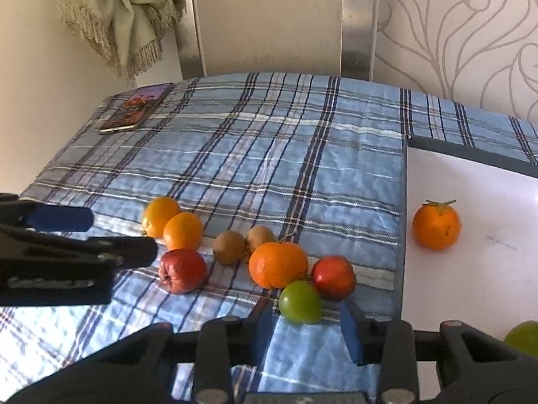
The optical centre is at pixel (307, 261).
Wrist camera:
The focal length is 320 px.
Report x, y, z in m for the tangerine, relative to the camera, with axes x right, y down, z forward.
(0.097, -0.003, 0.222)
